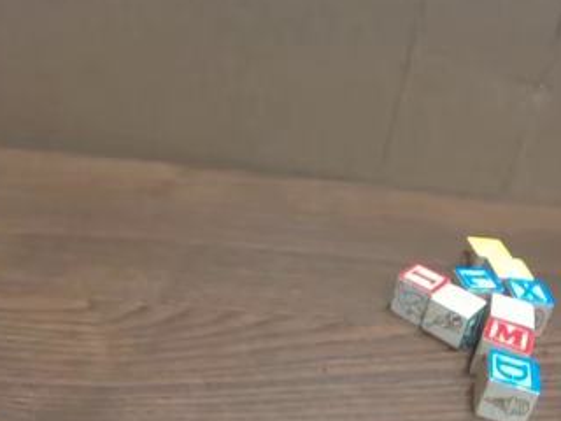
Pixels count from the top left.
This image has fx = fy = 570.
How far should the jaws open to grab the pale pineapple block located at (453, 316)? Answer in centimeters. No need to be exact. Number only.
4
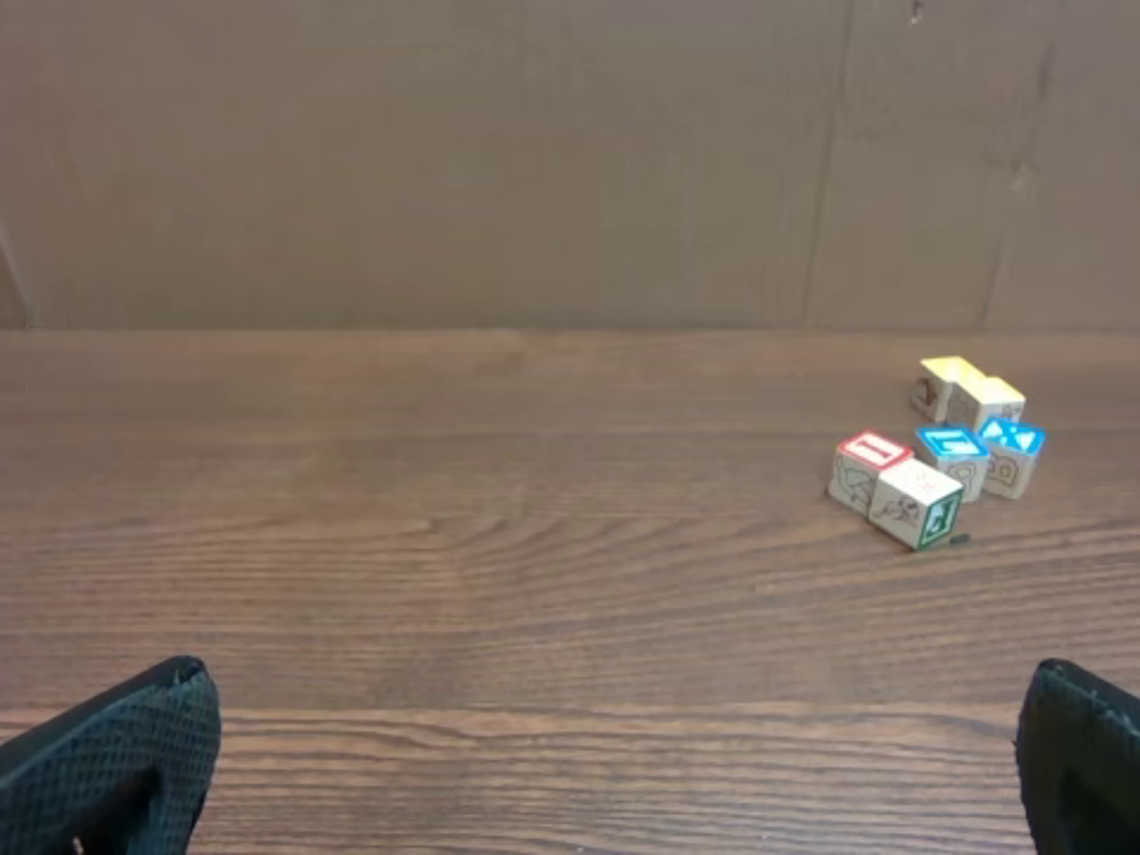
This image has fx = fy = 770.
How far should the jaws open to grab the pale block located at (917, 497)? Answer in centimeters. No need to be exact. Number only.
4
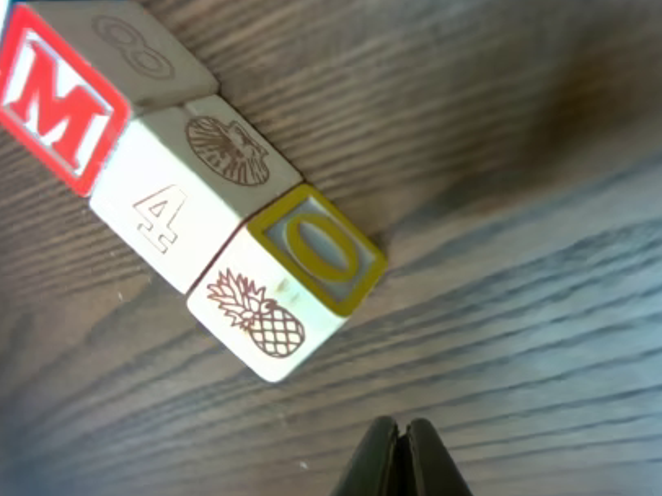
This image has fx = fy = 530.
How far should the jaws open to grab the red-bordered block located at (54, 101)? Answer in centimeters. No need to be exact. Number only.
3
